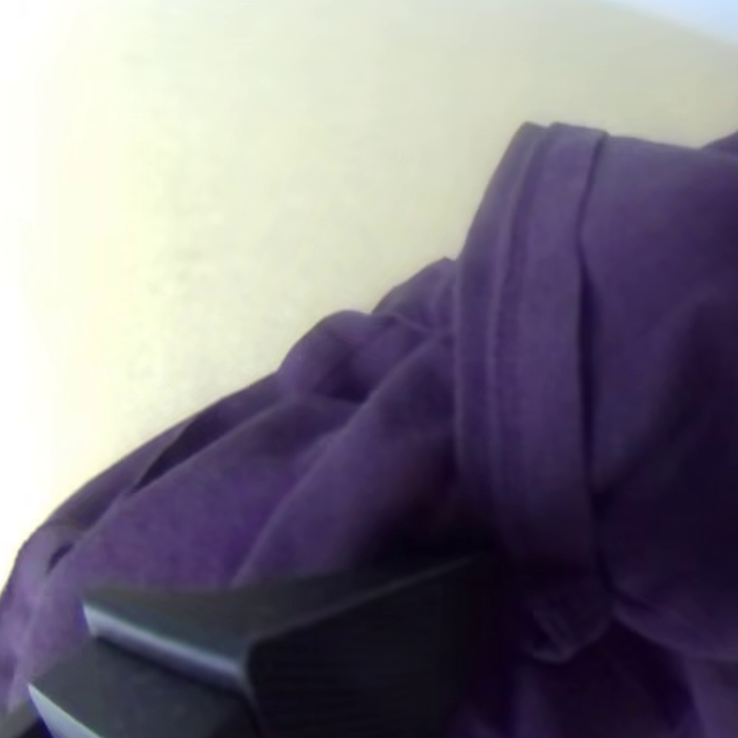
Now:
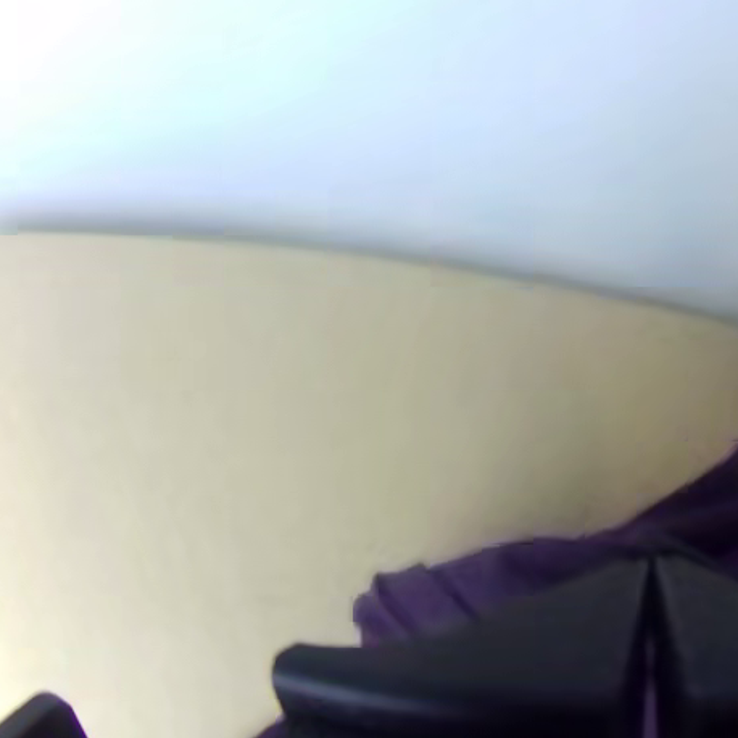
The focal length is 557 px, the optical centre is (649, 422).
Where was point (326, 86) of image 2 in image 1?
out of view
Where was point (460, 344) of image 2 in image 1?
[492, 19]
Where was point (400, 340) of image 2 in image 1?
[416, 11]
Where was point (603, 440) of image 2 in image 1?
[678, 124]
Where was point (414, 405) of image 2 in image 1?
[431, 58]
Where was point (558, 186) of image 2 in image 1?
out of view
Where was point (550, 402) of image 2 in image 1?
[608, 78]
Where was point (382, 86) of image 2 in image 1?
out of view
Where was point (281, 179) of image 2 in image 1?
out of view
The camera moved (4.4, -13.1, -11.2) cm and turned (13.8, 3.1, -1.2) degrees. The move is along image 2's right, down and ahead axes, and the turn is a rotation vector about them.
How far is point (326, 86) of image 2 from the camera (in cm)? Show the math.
Match in image 1: out of view, so can't triangulate
Depth ≈ 38.0 cm
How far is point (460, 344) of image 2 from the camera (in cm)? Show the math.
Match in image 1: (492, 19)
Lens distortion: too large to triangulate
Depth ≈ 45.6 cm
